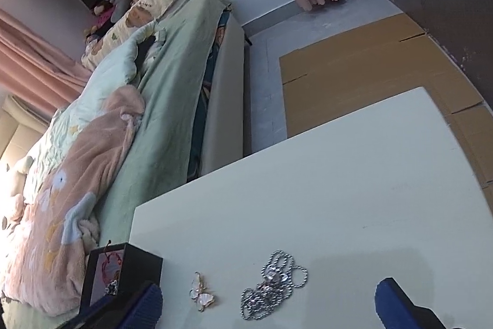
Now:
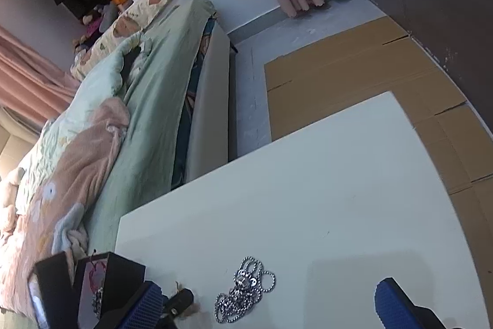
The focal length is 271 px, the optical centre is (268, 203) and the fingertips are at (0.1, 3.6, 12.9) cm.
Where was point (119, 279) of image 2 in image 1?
[135, 271]
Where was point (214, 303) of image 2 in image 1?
[240, 298]
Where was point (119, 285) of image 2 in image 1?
[134, 278]
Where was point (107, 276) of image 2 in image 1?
[123, 268]
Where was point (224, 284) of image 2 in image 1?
[251, 279]
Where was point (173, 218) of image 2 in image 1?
[194, 209]
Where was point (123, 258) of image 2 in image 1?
[139, 250]
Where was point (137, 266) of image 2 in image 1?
[154, 259]
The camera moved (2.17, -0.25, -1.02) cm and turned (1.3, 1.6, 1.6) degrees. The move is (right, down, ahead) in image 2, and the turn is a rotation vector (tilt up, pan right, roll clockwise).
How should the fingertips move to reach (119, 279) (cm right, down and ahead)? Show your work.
In image 1: (135, 271)
Lens distortion: too large to triangulate
Estimated depth ≈ 28.7 cm
Right of the camera ≈ -18.2 cm
Down from the camera ≈ 9.4 cm
Offset = (right, down, depth) - fingertips = (-18.2, 9.4, 28.7) - (0.1, 3.6, 12.9) = (-18.3, 5.8, 15.8) cm
If I closed now, would that point be between the fingertips? no
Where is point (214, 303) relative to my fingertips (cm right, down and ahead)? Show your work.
In image 1: (240, 298)
Lens distortion: too large to triangulate
Estimated depth ≈ 25.3 cm
Right of the camera ≈ -5.4 cm
Down from the camera ≈ 10.0 cm
Offset = (right, down, depth) - fingertips = (-5.4, 10.0, 25.3) - (0.1, 3.6, 12.9) = (-5.5, 6.4, 12.4) cm
If I closed now, would that point be between the fingertips? no
